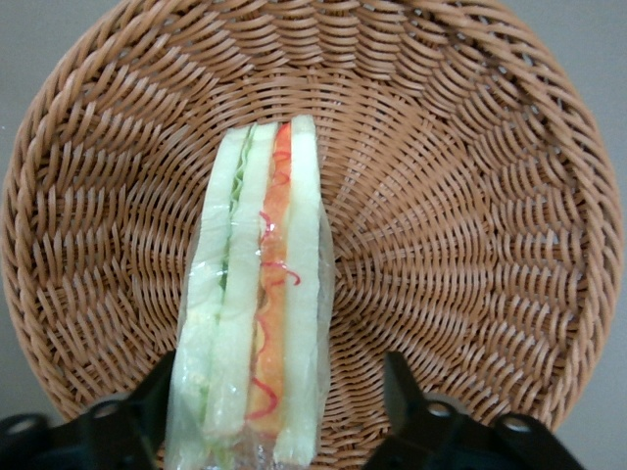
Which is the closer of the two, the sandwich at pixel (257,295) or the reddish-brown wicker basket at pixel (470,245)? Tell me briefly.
The sandwich sits closer.
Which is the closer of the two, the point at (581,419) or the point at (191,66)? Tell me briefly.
The point at (191,66) sits closer.
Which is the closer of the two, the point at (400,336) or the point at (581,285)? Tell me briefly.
The point at (581,285) sits closer.
